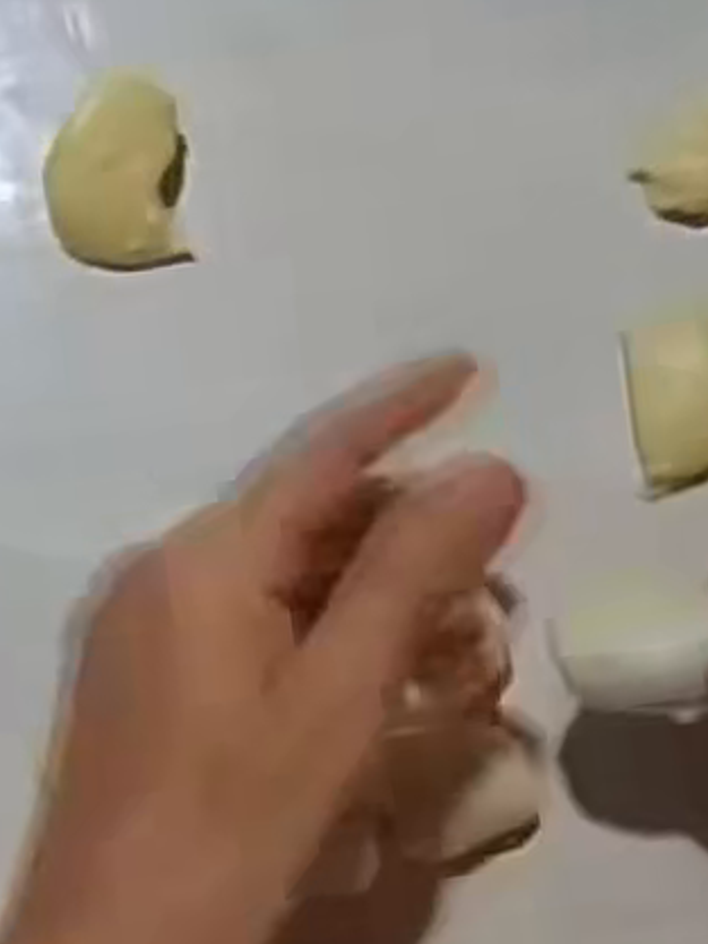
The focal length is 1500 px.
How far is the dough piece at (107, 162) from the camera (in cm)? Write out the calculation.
Endpoints: (123, 73), (121, 274)
Physical size: about 5.2 cm
Size in pixels = sqrt((123 - 121)^2 + (274 - 73)^2) = 201 px
Distance from the camera = focal length * physical size / size in pixels = 1500 * 5.2 / 201 = 38.8 cm
